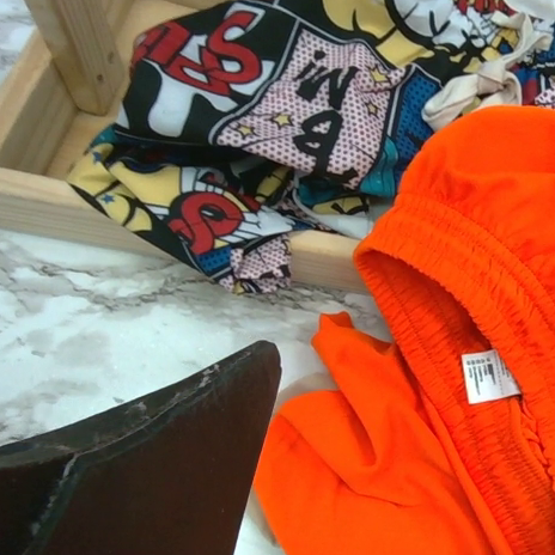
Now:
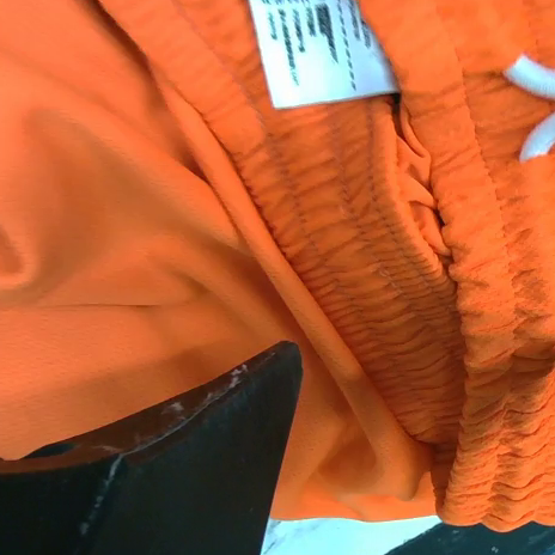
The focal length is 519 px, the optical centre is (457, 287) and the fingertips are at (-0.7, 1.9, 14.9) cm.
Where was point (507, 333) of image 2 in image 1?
out of view
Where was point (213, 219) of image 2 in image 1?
[446, 458]
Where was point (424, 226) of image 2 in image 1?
[534, 450]
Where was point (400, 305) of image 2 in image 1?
[526, 496]
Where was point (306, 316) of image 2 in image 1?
[480, 509]
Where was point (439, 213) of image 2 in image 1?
[541, 444]
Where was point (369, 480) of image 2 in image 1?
out of view
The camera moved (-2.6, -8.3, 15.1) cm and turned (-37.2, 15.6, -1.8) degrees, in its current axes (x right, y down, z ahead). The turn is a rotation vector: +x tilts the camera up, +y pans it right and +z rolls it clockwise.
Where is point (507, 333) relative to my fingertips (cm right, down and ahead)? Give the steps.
In image 1: out of view, so can't triangulate
Depth by eye ≈ 14.1 cm
Right of the camera = (x - centre x) × depth / focal length = (507 - 457) × 14.1 / 519 = 1.4 cm
Down from the camera = (y - centre y) × depth / focal length = (333 - 287) × 14.1 / 519 = 1.2 cm
From the fingertips = (right, down, depth) - fingertips = (1.4, 1.2, 14.1) - (-0.7, 1.9, 14.9) = (2.1, -0.7, -0.8) cm
Is that point where the fingertips would close? maybe
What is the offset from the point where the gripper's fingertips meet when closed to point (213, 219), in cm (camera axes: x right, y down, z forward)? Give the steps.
In image 1: (446, 458)
Lens distortion: small
Corrected for the turn = (446, 458) rotated by (37.2, -15.6, 1.8) degrees = (294, 103)
Parallax in y = 103 - 219 = -116 px
Pixels from centre = 103 - 287 = -184 px
Depth = (focal length × move down - pixels from centre × move ahead) / parallax = (519 × (-8.3) - (-184) × 15.1) / (-116) = (-4307.7 - (-2778.4)) / (-116) = -1529.3 / (-116) = 13.2 cm
Right of the camera = (x - centre x) × depth / focal length = (213 - 457) × 13.2 / 519 = -6.2 cm
Down from the camera = (y - centre y) × depth / focal length = (219 - 287) × 13.2 / 519 = -1.7 cm
From the fingertips = (right, down, depth) - fingertips = (-6.2, -1.7, 13.2) - (-0.7, 1.9, 14.9) = (-5.5, -3.6, -1.7) cm
Is that point where the fingertips would close? no
